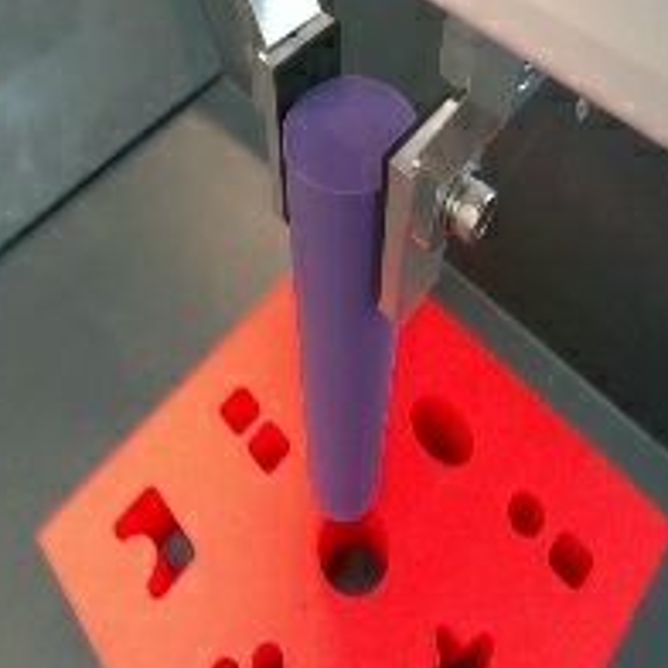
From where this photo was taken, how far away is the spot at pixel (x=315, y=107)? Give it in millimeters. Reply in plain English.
The depth at the spot at pixel (x=315, y=107) is 131mm.
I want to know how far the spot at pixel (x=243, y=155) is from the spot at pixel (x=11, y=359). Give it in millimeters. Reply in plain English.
The distance of the spot at pixel (x=243, y=155) from the spot at pixel (x=11, y=359) is about 222mm.
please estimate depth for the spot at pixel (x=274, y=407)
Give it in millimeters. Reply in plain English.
The depth of the spot at pixel (x=274, y=407) is 296mm.
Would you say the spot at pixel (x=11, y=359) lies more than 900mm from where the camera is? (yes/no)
No
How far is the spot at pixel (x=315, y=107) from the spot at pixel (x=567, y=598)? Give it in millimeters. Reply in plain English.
A straight line from the spot at pixel (x=315, y=107) to the spot at pixel (x=567, y=598) would be 210mm long.
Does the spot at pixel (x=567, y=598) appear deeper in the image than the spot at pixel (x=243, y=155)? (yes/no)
No
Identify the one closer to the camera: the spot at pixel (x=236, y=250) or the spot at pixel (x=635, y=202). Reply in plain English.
Between the spot at pixel (x=236, y=250) and the spot at pixel (x=635, y=202), the one closer to the camera is the spot at pixel (x=635, y=202).
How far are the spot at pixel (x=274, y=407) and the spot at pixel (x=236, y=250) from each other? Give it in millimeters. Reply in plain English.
Going straight from the spot at pixel (x=274, y=407) to the spot at pixel (x=236, y=250) covers 155mm.
